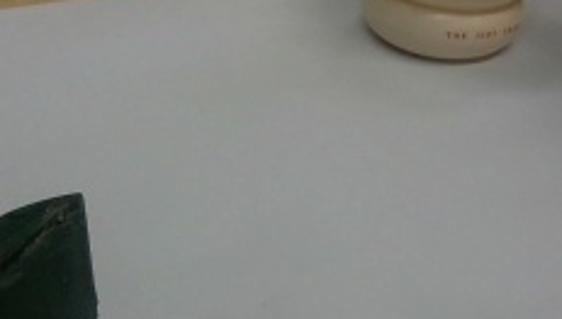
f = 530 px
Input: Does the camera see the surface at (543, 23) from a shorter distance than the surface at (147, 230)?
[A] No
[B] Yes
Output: A
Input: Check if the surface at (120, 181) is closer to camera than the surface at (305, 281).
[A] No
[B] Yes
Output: A
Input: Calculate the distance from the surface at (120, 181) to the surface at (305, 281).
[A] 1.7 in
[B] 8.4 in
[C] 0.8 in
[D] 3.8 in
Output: D
